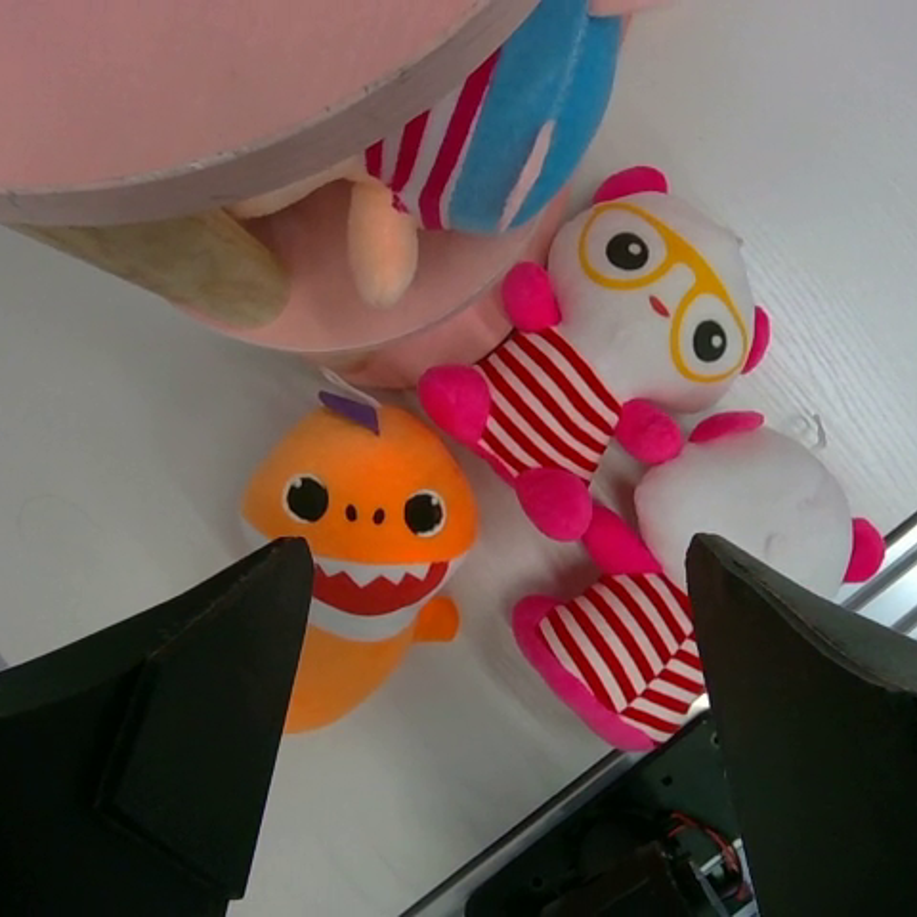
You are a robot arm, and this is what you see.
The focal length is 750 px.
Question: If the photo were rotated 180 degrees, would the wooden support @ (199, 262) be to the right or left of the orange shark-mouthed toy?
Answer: right

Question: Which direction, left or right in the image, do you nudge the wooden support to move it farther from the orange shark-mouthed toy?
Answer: left

